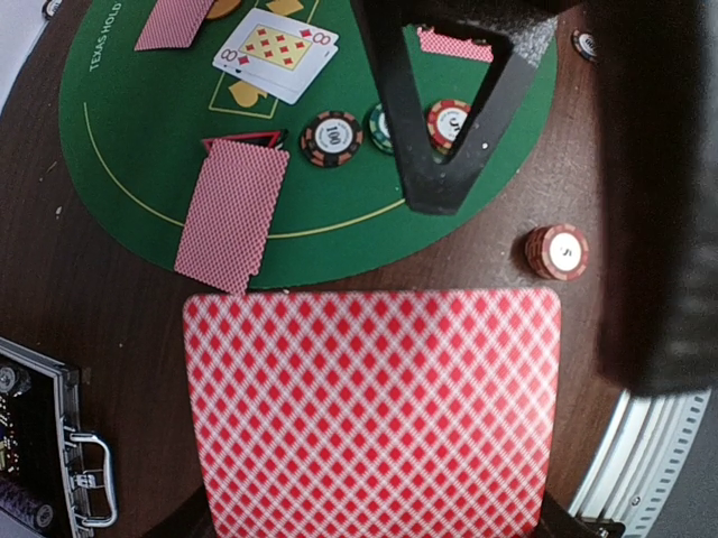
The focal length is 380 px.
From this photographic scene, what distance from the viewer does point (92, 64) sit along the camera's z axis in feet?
0.858

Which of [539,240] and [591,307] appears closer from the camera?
[539,240]

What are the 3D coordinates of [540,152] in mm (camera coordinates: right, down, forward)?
(136, -101, 266)

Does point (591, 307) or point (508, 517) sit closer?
point (508, 517)

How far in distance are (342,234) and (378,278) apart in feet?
0.130

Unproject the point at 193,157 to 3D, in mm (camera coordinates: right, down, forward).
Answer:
(-136, -95, 262)

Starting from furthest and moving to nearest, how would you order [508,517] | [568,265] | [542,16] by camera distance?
[568,265], [542,16], [508,517]

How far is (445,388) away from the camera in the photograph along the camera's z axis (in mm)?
57

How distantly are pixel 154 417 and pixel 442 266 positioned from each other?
26.0 cm

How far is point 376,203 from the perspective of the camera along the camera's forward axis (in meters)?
0.263

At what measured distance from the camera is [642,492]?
261 mm

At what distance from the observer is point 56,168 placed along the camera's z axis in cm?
26.3

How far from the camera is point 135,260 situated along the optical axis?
0.863 feet

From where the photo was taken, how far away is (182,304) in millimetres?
263

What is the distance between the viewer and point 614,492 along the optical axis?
0.863ft

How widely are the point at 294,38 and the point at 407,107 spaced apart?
0.232m

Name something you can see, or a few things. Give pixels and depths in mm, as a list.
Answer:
- round green felt mat (123, 135): 261 mm
- dark striped chip (337, 137): 252 mm
- face-down pink card (230, 213): 251 mm

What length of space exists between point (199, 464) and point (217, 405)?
26.7 centimetres
